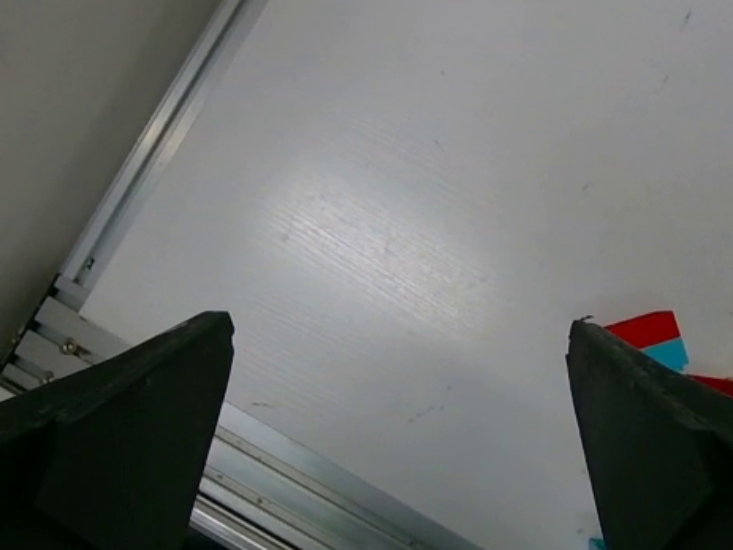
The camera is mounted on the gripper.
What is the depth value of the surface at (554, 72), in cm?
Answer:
Looks like 47.0 cm.
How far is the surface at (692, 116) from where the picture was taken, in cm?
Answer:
Depth: 45.7 cm.
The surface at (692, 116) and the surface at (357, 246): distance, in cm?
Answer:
It's about 27.8 cm.
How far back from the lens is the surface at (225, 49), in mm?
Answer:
504 mm.
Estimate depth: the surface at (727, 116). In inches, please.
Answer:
Maybe 17.9 in.
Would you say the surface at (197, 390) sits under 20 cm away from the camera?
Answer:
Yes.
